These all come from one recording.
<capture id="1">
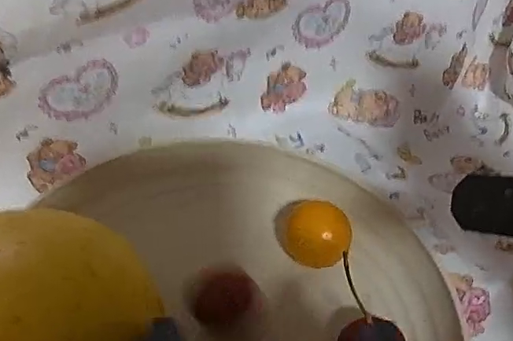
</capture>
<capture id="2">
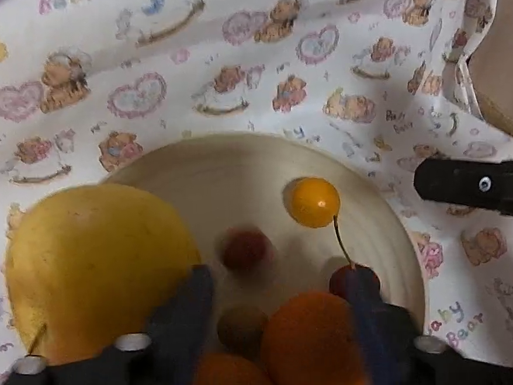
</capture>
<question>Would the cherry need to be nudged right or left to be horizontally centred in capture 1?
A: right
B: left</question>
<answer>B</answer>
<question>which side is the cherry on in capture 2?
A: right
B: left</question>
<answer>A</answer>
